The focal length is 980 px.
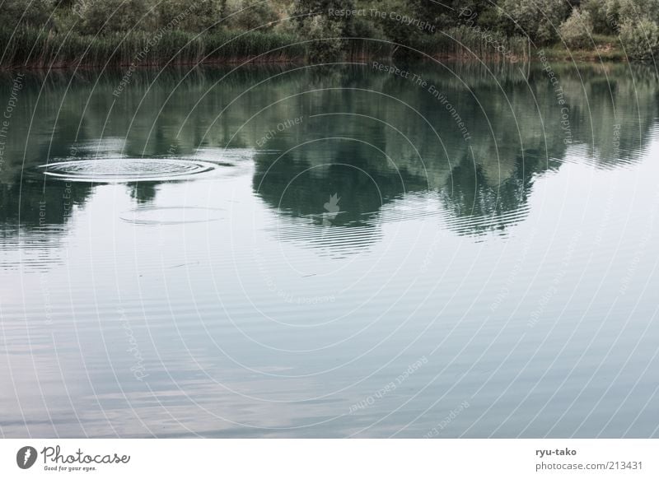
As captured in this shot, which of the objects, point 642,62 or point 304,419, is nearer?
point 304,419

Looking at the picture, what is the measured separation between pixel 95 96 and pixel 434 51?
1240 inches

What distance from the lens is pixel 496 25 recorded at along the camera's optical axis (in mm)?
62938

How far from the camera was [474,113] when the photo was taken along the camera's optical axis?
32.3 metres

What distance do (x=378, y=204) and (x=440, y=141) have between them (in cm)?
873

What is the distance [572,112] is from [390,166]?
14028mm

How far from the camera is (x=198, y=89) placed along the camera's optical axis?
39469 millimetres

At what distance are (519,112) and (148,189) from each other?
1816cm

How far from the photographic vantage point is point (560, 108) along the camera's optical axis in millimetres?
34969

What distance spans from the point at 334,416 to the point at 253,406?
741 mm

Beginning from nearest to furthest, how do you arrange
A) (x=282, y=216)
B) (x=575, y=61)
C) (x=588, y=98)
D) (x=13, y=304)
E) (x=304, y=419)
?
(x=304, y=419)
(x=13, y=304)
(x=282, y=216)
(x=588, y=98)
(x=575, y=61)

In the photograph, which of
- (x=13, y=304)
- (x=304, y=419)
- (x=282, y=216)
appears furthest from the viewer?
(x=282, y=216)

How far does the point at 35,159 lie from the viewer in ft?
70.1

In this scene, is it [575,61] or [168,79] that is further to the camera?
[575,61]

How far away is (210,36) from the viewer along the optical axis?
49.8 meters

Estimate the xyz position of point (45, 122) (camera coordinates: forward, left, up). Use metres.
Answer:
(28.45, 8.28, 3.43)

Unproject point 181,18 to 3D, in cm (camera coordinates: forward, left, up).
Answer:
(5181, 786, 1175)

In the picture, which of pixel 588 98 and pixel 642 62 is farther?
pixel 642 62

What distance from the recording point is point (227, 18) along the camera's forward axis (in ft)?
183

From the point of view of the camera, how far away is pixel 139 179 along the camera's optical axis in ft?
62.8

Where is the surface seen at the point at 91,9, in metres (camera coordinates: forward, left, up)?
(48.38, 11.79, 11.42)

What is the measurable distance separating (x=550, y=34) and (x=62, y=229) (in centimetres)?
5245

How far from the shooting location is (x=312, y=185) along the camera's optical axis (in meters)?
19.0
